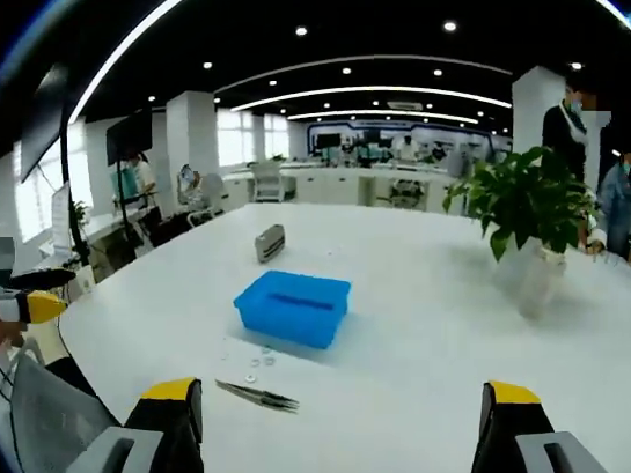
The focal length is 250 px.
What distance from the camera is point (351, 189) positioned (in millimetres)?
2723

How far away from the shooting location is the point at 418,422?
0.644 feet

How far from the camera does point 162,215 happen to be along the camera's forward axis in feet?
7.00

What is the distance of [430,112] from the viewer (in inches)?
183.93

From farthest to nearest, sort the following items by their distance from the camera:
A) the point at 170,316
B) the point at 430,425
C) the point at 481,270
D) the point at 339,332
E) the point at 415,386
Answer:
1. the point at 481,270
2. the point at 170,316
3. the point at 339,332
4. the point at 415,386
5. the point at 430,425

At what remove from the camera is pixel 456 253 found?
614 millimetres

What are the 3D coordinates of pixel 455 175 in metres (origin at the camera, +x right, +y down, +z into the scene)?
(1.798, -0.860, 2.777)

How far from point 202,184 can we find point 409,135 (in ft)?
15.08

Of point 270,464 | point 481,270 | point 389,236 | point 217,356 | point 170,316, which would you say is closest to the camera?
point 270,464

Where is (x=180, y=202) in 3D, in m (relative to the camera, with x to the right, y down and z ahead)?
(-1.319, -0.358, 2.123)

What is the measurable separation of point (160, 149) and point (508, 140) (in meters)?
7.33

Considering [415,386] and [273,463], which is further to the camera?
[415,386]

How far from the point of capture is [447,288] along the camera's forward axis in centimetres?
45.4

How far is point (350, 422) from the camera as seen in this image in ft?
0.69

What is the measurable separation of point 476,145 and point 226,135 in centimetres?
546.3

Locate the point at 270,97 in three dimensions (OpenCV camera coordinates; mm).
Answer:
(-1042, -3066, 4722)

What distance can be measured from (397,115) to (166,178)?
5.07 meters

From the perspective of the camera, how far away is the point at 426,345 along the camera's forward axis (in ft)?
1.03

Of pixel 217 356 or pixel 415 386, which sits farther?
pixel 217 356

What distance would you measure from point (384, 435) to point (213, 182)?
2.65m

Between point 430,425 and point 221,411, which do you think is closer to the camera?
point 430,425

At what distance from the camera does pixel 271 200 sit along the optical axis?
3143 millimetres

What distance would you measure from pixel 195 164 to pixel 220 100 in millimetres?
1796
